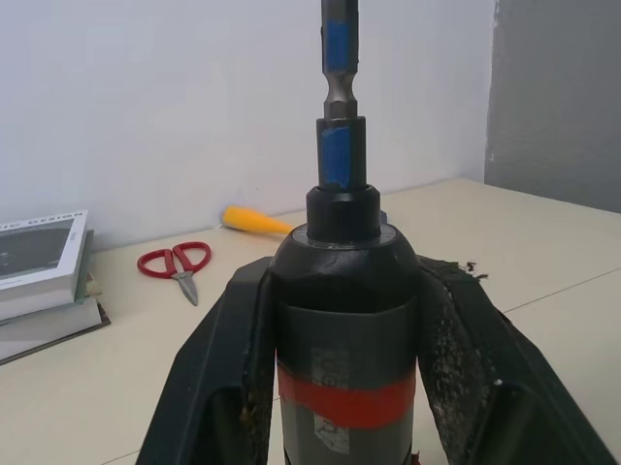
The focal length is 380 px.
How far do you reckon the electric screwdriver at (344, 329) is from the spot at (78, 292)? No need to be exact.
Just about 339 millimetres.
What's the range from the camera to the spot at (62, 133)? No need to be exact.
The depth is 480 millimetres.
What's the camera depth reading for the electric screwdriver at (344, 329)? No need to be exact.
77 millimetres from the camera.
